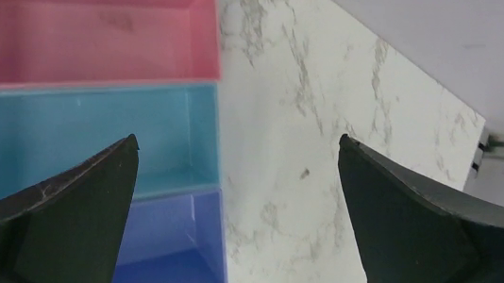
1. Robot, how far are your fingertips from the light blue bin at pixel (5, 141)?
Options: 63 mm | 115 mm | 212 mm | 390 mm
212 mm
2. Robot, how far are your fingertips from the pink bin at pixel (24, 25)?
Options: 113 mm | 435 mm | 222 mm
222 mm
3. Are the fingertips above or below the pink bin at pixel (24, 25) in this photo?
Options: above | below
below
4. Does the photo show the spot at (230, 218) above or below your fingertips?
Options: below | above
below
